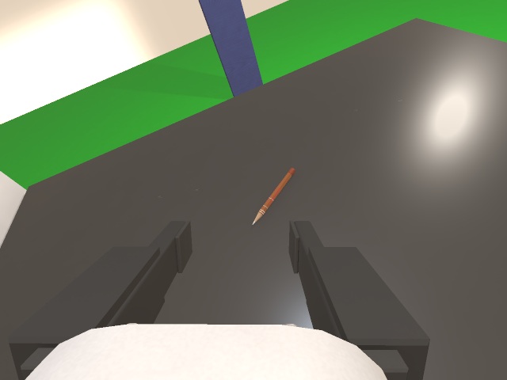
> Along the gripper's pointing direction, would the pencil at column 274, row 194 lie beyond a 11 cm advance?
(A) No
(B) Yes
B
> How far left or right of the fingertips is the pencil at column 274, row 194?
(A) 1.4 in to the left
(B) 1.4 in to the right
B
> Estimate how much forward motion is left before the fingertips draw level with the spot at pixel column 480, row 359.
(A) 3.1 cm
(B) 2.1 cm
A
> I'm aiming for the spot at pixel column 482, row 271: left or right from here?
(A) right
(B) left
A
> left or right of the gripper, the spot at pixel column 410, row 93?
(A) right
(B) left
A
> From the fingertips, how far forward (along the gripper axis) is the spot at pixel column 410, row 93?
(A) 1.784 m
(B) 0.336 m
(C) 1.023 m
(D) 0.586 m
B
